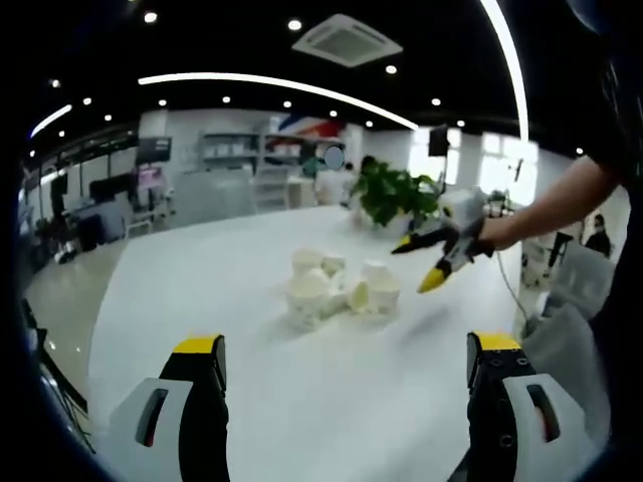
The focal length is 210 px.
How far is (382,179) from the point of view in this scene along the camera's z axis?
767 millimetres

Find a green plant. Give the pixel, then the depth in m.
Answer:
(394, 193), 0.752 m

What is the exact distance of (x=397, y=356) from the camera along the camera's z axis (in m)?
0.31

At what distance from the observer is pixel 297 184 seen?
288.2 centimetres

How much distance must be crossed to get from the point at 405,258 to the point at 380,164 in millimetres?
444

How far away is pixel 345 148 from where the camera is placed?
582.0cm

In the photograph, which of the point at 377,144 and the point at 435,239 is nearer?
the point at 435,239

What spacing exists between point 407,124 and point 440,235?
5856 mm

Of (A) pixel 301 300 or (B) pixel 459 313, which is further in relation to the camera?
(B) pixel 459 313

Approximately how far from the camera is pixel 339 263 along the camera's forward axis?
1.553 feet

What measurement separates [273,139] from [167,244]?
4818mm

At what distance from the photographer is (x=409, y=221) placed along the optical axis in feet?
2.87

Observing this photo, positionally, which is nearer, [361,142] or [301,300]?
[301,300]

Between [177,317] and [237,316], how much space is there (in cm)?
14.0

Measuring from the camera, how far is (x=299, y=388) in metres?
0.25

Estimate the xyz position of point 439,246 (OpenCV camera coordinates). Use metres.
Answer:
(0.415, 0.007, 0.835)

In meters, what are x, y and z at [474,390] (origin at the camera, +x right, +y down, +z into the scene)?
(0.059, 0.064, 0.064)

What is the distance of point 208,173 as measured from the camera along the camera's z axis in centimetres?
91.4
